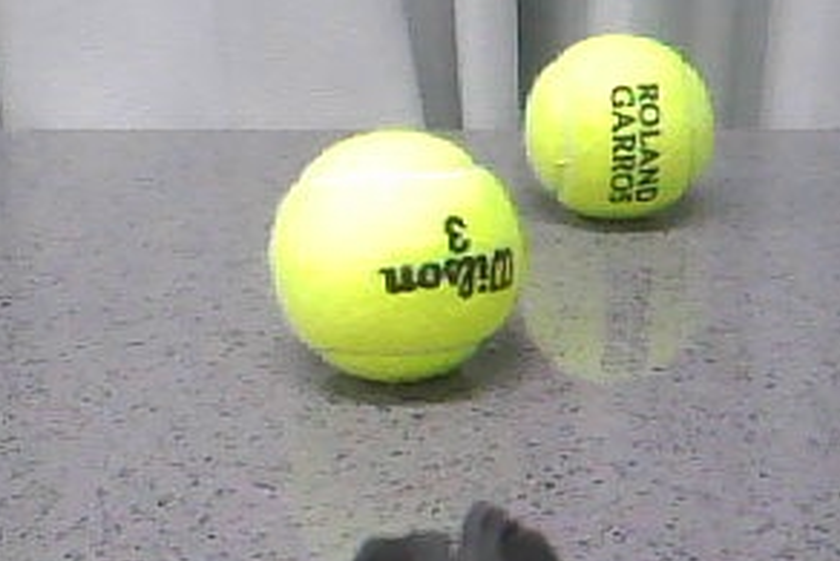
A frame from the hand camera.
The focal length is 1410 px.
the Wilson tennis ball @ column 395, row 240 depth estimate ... 35 cm.
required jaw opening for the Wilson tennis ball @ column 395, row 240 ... 6 cm.
